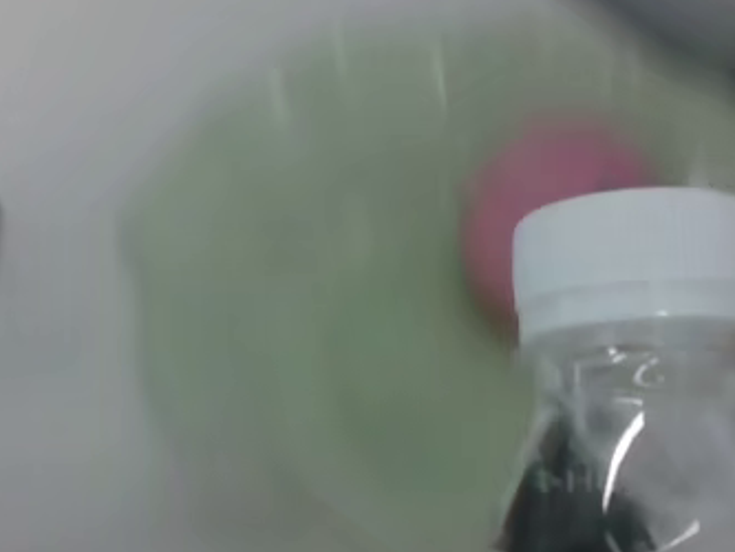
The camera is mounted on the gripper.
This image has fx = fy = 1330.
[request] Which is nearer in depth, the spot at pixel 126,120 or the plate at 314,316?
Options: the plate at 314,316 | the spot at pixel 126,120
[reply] the plate at 314,316
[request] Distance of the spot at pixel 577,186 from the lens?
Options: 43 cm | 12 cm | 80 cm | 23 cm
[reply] 43 cm
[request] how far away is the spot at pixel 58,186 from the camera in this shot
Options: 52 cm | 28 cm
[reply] 52 cm
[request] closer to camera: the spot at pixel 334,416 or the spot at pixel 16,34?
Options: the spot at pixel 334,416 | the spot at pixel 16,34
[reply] the spot at pixel 334,416
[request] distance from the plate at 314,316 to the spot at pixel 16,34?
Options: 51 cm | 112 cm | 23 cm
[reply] 23 cm
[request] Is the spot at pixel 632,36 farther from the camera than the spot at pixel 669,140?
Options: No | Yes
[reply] Yes
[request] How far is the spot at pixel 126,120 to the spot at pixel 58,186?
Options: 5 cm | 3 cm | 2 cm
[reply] 5 cm
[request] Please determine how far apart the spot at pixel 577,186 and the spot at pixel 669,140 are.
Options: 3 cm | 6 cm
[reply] 6 cm
